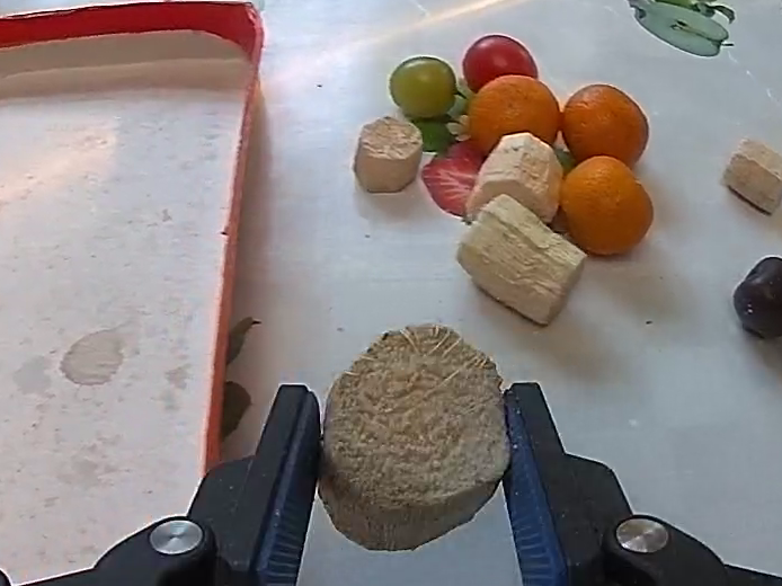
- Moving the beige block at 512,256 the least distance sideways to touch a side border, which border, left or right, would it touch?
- right
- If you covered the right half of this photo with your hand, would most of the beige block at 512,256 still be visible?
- no
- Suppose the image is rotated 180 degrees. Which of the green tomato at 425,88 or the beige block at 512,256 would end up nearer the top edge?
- the beige block
